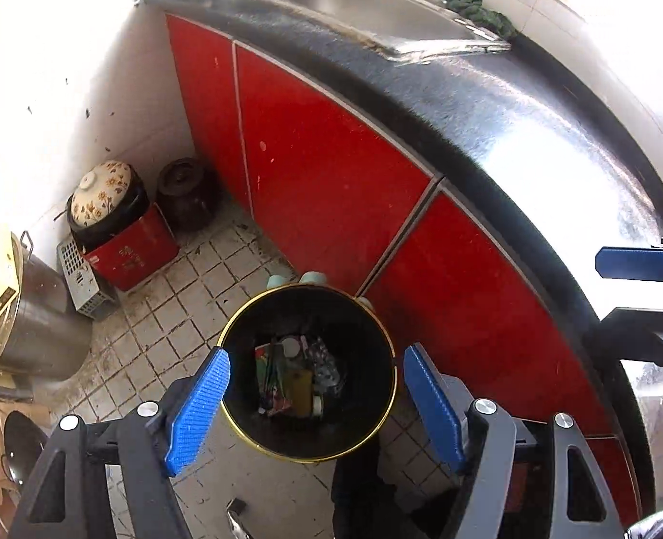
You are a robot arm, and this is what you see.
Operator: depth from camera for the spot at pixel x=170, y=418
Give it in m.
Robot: Roughly 0.066m.
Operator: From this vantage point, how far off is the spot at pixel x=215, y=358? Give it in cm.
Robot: Roughly 10.0cm.
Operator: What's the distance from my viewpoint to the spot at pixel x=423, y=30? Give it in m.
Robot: Roughly 0.279m.
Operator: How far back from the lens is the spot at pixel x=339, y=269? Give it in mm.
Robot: Roughly 577mm.
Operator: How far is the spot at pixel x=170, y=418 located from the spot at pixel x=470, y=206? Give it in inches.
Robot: Roughly 10.5in.
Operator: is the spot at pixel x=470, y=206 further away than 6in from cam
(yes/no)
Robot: Yes.
